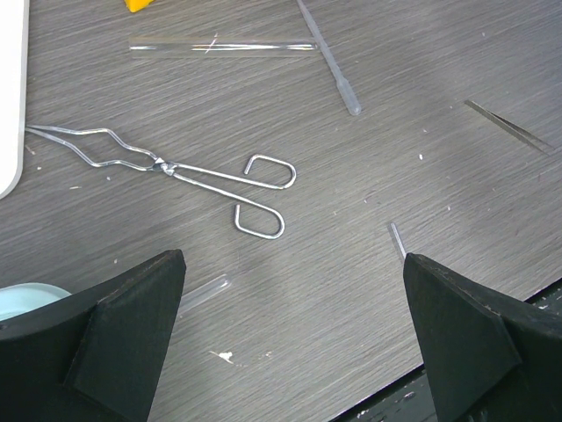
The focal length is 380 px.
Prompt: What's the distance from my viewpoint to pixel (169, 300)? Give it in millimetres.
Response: around 136 millimetres

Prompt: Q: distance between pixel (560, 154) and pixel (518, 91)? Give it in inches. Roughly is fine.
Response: around 4 inches

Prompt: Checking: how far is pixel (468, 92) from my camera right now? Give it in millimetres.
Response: around 414 millimetres

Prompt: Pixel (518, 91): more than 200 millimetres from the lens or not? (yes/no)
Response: yes

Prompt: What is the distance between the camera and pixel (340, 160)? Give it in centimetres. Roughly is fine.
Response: around 38 centimetres

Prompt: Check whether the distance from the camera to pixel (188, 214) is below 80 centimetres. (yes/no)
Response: yes

